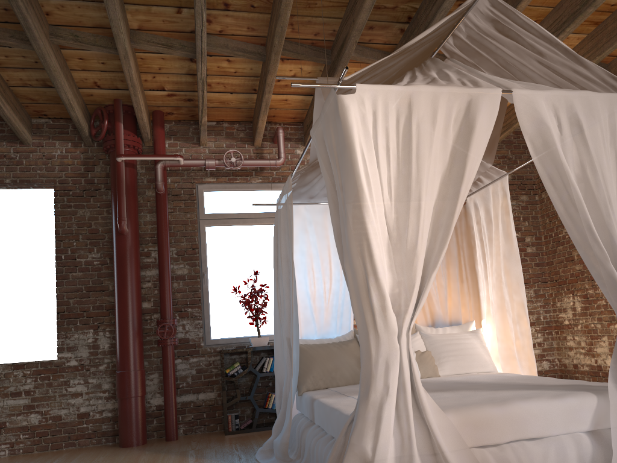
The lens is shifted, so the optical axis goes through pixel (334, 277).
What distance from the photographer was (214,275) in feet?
19.1

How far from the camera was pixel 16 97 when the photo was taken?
5.06 m

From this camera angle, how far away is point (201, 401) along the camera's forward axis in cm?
555

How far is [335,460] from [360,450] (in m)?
0.25

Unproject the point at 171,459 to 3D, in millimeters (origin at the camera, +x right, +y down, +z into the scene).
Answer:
(-1343, 1497, 4385)

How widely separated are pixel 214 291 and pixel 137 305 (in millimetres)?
850

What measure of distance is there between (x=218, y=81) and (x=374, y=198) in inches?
131

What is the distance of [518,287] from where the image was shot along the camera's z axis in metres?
4.35

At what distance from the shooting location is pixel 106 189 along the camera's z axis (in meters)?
5.58

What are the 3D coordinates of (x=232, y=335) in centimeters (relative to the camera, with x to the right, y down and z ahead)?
(-111, 63, 580)

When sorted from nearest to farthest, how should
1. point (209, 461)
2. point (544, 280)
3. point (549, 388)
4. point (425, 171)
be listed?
1. point (425, 171)
2. point (549, 388)
3. point (209, 461)
4. point (544, 280)

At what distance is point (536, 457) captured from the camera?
2.63 m

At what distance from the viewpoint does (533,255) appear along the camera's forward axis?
6.68 meters

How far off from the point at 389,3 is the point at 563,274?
3.84 meters

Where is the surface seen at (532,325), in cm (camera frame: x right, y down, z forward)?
(244, 60, 655)

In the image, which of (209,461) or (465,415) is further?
(209,461)

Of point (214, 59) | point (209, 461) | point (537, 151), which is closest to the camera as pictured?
point (537, 151)

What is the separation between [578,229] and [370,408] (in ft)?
4.76

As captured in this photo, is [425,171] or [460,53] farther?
[460,53]

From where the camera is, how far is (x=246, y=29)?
437cm

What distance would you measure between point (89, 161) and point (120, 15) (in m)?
2.26

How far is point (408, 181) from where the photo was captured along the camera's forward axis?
2.56m
